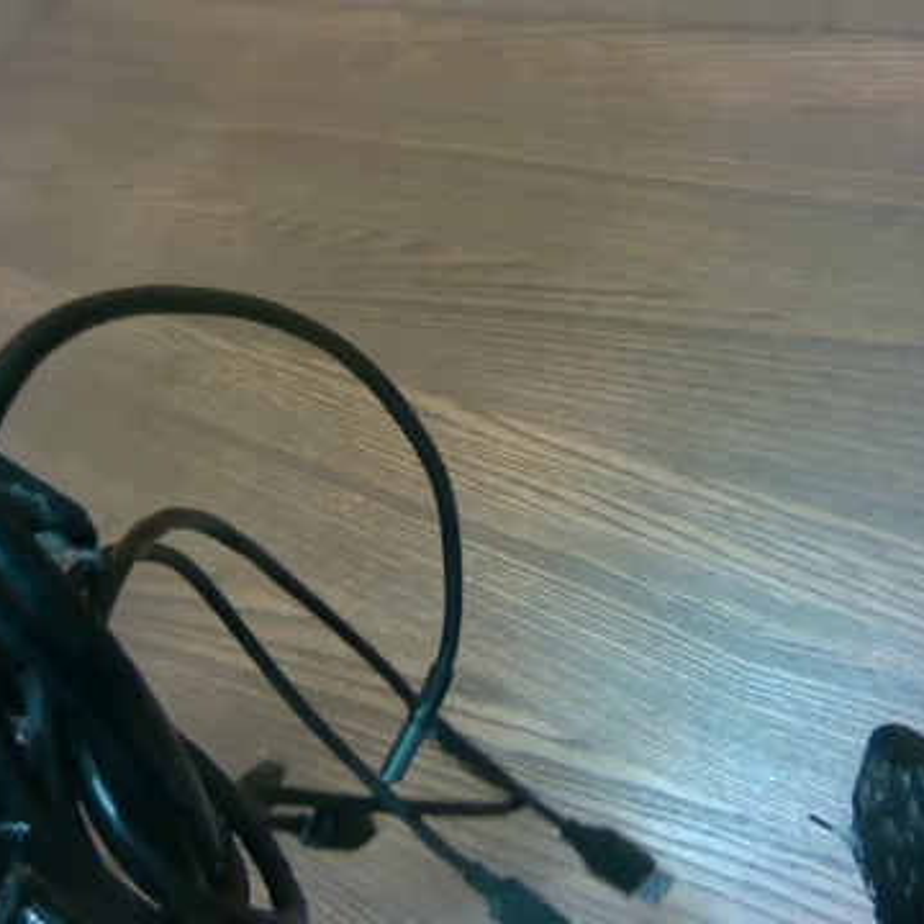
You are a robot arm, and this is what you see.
Work out how far left or right the small black plug seen at <619, 861> is from the claw. Report lengths in cm.
Compared with the fingertips, the small black plug seen at <619, 861> sits off to the side by 7.8 centimetres right.

Depth reading at the small black plug seen at <619, 861> in cm?
Looking through the camera, the small black plug seen at <619, 861> is about 39.9 centimetres away.

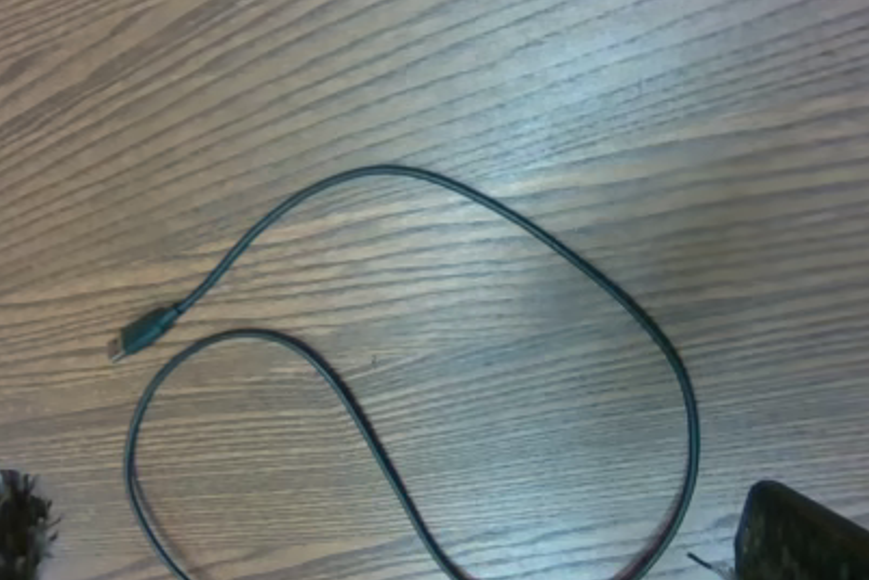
Work out how far left or right the small plug seen at <154, 323> is from the claw. Report lengths in cm.
Compared with the fingertips, the small plug seen at <154, 323> sits off to the side by 13.1 centimetres left.

Depth reading at the small plug seen at <154, 323> in cm?
Looking through the camera, the small plug seen at <154, 323> is about 36.9 centimetres away.

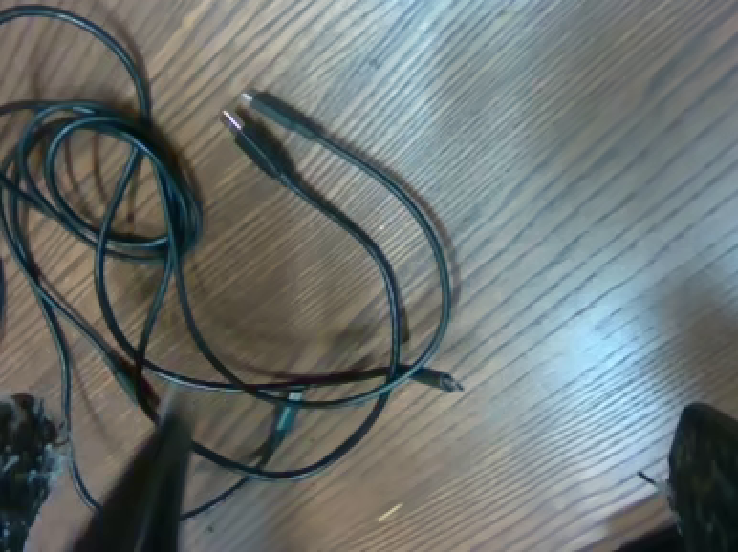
Work out how far left or right the small plug seen at <253, 140> is from the claw. Report lengths in cm.
Compared with the fingertips, the small plug seen at <253, 140> sits off to the side by 6.2 centimetres left.

Depth reading at the small plug seen at <253, 140> in cm?
Looking through the camera, the small plug seen at <253, 140> is about 31.1 centimetres away.

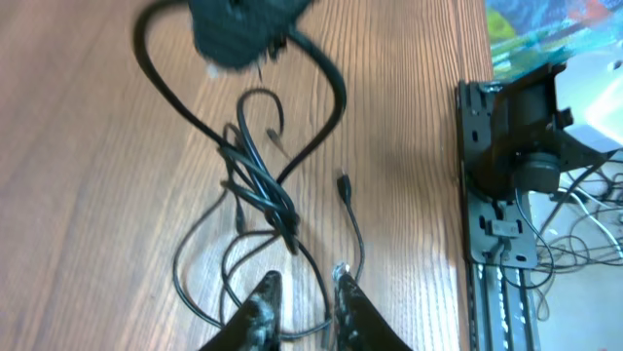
Work out how far left or right the small black plug seen at <345, 191> is from the claw. Report lengths in cm.
Compared with the fingertips, the small black plug seen at <345, 191> sits off to the side by 4.0 centimetres right.

Depth reading at the small black plug seen at <345, 191> in cm?
Looking through the camera, the small black plug seen at <345, 191> is about 38.9 centimetres away.

